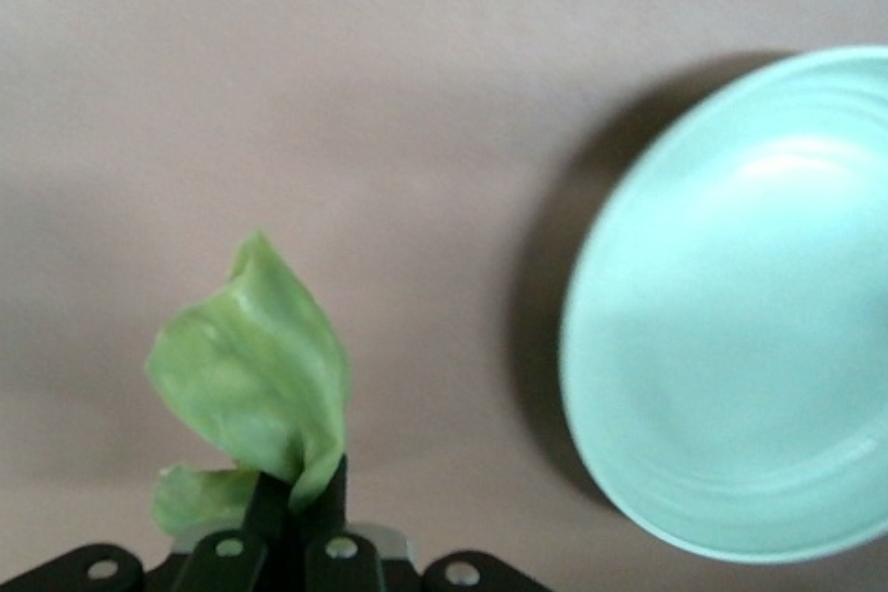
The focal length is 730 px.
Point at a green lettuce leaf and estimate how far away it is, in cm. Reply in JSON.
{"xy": [250, 364], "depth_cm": 13.0}
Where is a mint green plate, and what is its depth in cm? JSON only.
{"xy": [752, 340], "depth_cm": 27.7}
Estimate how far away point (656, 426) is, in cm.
27.3
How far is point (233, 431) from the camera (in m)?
0.13
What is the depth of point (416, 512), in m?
0.28
